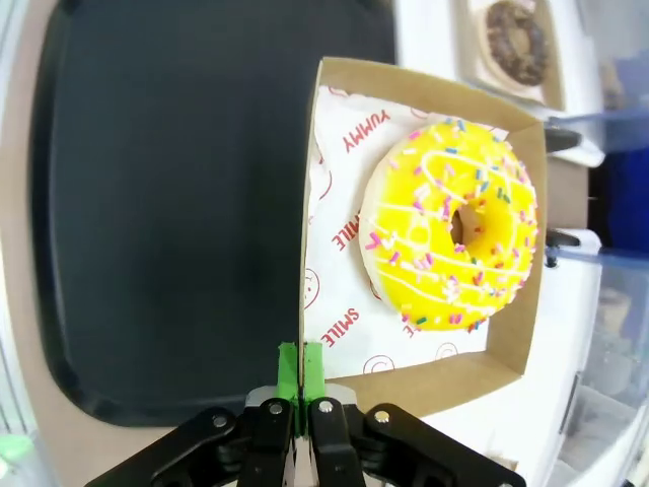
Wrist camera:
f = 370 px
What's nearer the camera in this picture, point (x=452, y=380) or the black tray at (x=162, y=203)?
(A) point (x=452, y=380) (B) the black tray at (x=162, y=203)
(A) point (x=452, y=380)
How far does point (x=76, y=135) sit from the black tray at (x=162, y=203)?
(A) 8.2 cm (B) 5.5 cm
(A) 8.2 cm
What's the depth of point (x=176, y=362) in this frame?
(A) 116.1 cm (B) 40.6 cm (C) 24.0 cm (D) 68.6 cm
(C) 24.0 cm
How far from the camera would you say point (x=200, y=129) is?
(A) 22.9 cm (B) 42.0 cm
(A) 22.9 cm
